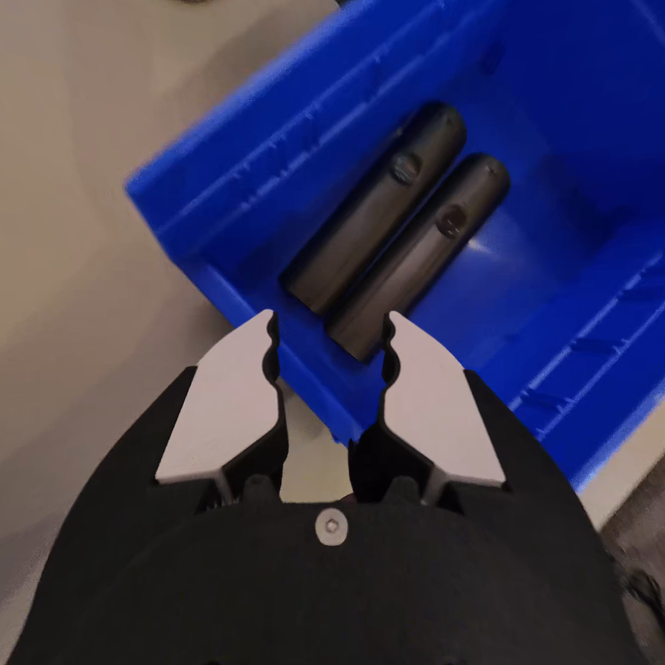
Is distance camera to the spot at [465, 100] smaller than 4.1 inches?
No.

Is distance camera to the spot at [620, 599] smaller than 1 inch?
No.

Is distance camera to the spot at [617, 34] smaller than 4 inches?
No.

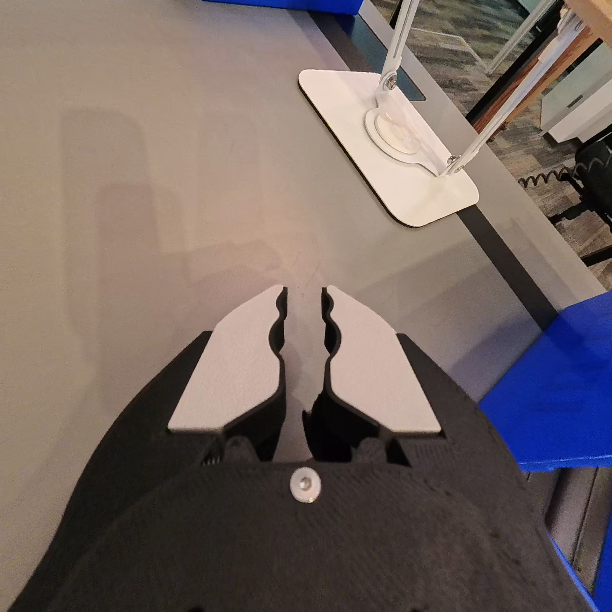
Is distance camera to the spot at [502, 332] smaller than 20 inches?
Yes.

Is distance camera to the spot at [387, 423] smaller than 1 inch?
No.

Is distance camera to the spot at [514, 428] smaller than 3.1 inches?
No.

